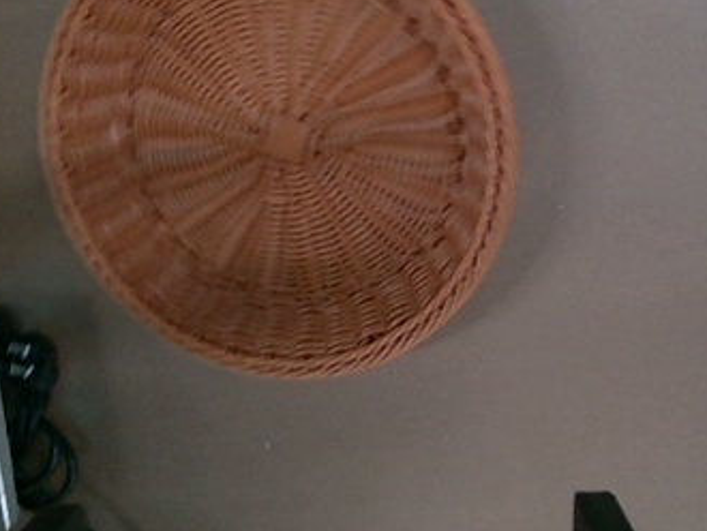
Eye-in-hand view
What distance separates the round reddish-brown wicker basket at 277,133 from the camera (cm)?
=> 53.8 centimetres
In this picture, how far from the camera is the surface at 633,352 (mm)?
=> 549 millimetres
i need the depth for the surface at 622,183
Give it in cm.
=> 51.4 centimetres
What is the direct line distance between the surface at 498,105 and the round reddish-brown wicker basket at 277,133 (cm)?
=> 15.2 centimetres
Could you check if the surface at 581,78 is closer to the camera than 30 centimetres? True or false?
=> false
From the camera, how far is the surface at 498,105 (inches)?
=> 18.1 inches
